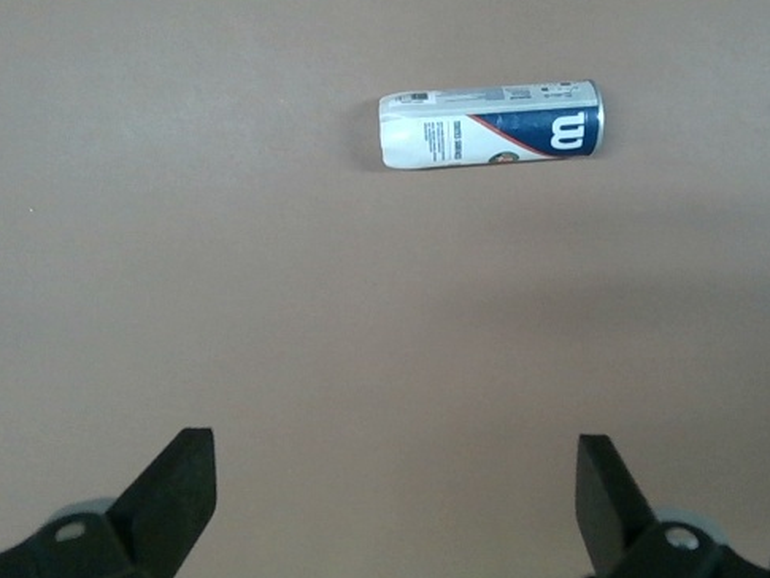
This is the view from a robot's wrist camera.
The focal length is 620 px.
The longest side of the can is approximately 21 centimetres.
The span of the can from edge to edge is 7 centimetres.
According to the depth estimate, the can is 58 centimetres from the camera.
